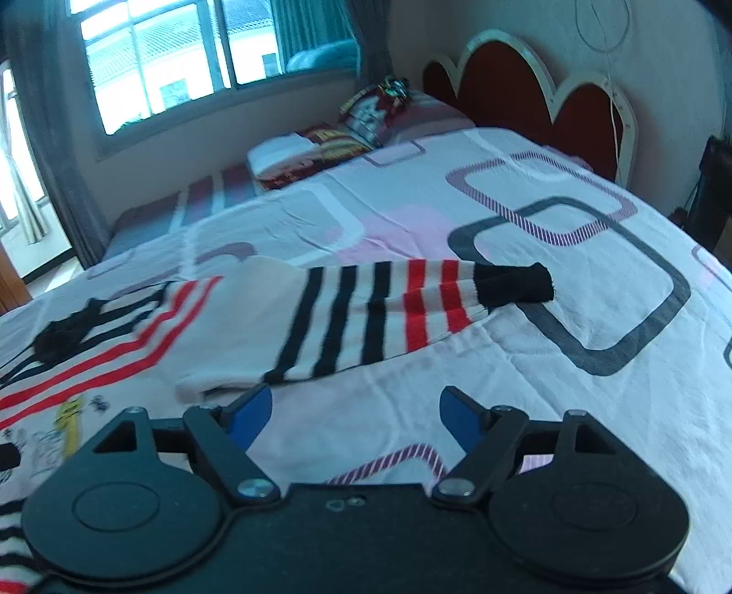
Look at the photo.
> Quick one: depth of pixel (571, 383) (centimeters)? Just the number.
23.2
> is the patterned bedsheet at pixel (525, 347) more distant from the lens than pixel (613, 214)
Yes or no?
No
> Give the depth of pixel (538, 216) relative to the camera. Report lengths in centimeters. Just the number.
41.7
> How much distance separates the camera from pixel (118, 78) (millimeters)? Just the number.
1304
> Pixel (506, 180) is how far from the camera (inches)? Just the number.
19.9
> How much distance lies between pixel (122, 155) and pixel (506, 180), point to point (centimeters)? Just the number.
196.3
